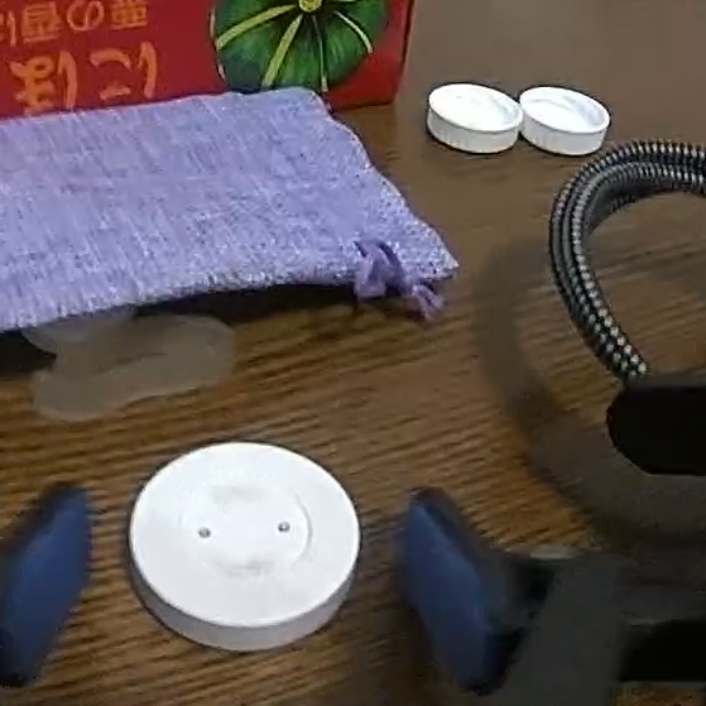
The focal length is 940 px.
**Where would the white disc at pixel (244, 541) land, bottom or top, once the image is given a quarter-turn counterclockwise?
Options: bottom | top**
bottom

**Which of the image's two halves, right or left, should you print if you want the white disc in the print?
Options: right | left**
left

